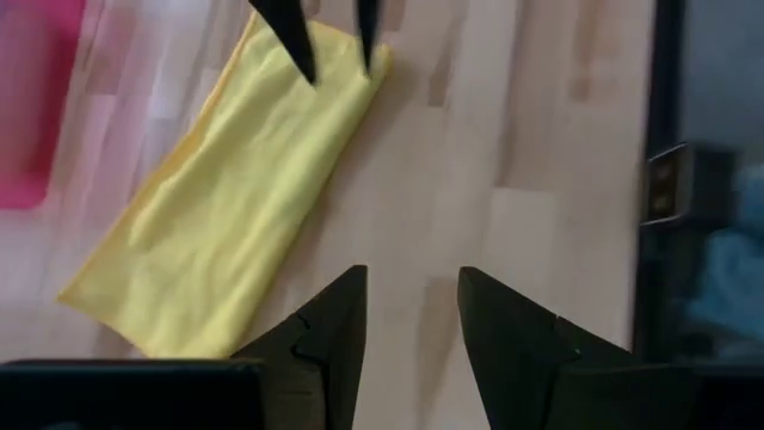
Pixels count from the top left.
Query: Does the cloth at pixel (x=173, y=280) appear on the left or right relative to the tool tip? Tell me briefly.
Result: With the gripper as reference, the cloth at pixel (x=173, y=280) sits to the left.
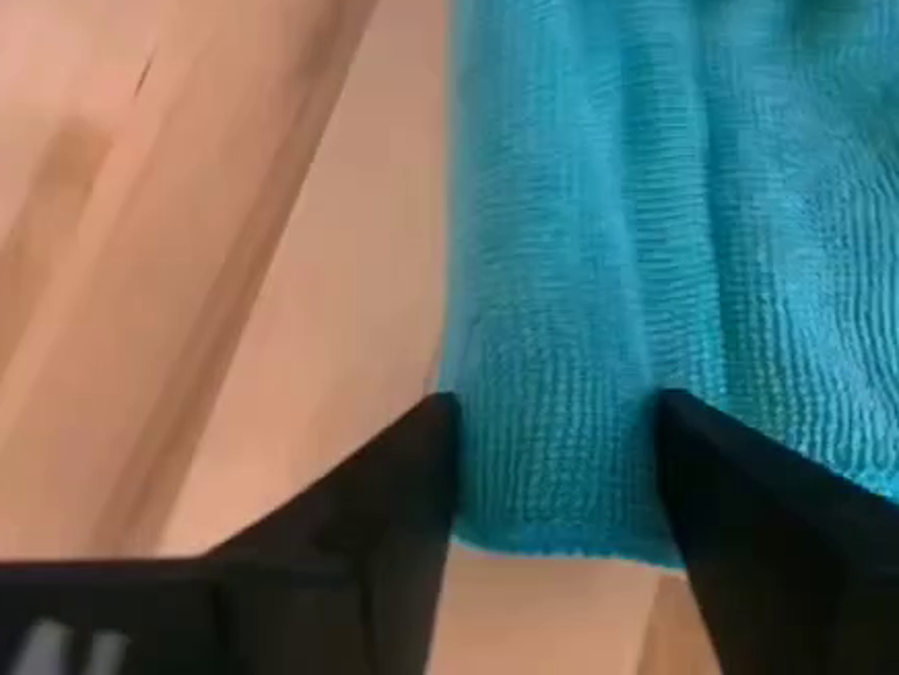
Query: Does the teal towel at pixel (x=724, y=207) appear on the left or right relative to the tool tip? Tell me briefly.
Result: With the gripper as reference, the teal towel at pixel (x=724, y=207) sits to the right.
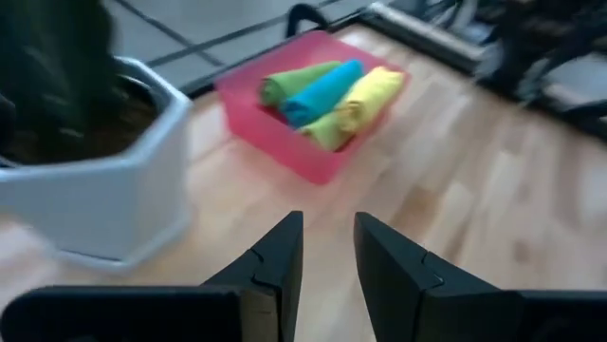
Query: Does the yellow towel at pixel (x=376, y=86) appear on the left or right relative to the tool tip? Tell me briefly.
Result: With the gripper as reference, the yellow towel at pixel (x=376, y=86) sits to the right.
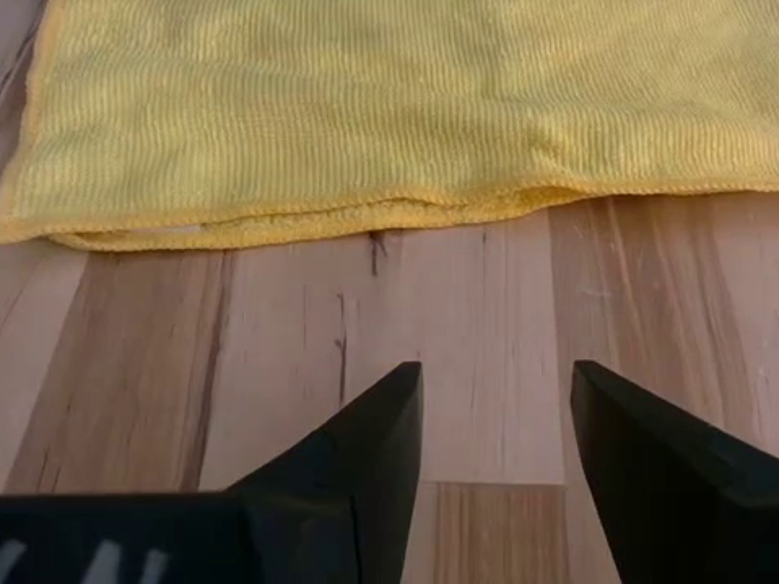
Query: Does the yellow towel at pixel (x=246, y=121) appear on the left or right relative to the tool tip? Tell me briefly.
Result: With the gripper as reference, the yellow towel at pixel (x=246, y=121) sits to the left.
